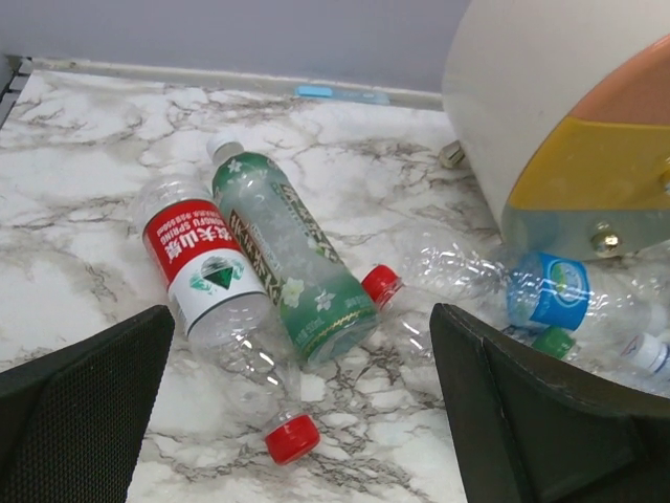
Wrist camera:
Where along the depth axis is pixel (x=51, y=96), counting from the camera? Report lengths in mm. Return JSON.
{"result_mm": 459}

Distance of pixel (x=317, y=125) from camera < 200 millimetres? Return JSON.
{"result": false}

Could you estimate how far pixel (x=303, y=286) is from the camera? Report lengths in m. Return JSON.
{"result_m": 0.312}

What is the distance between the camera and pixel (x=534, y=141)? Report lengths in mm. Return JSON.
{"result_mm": 306}

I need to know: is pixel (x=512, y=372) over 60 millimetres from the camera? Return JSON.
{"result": true}

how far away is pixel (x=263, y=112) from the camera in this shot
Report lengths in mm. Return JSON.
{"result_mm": 502}

